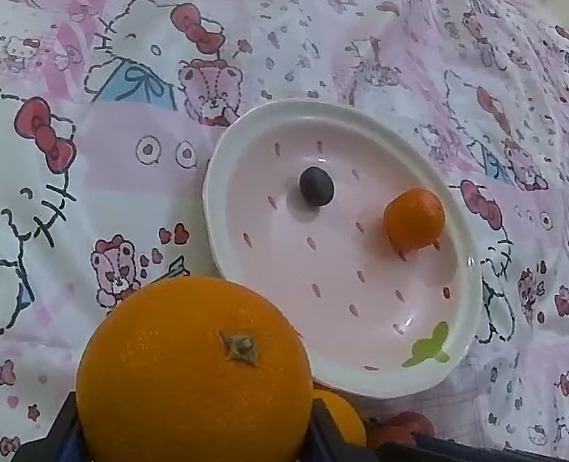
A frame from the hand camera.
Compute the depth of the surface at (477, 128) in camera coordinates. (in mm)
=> 403 millimetres
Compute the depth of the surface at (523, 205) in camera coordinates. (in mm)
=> 378 millimetres
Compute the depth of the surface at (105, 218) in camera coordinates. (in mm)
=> 209 millimetres
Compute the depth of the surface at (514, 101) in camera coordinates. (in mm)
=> 461 millimetres
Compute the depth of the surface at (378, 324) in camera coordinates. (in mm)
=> 262 millimetres
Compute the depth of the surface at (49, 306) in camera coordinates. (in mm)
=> 174 millimetres
